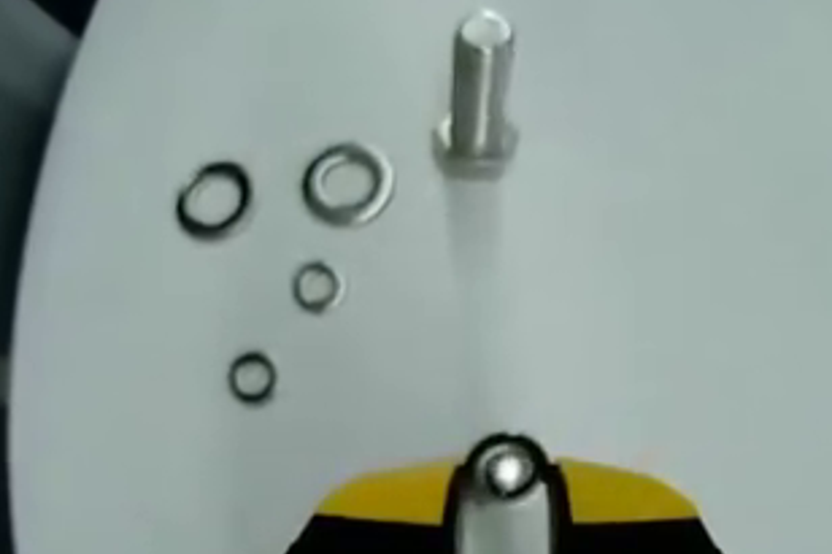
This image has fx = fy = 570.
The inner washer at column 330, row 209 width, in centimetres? The width across the inner washer at column 330, row 209 works out to 3.6 cm.
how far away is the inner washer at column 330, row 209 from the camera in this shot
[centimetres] The depth of the inner washer at column 330, row 209 is 21.4 cm.
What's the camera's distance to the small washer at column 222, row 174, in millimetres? The small washer at column 222, row 174 sits 219 mm from the camera.
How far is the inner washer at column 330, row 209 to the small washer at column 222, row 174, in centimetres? In the real scene, the inner washer at column 330, row 209 and the small washer at column 222, row 174 are separated by 5.2 cm, point to point.
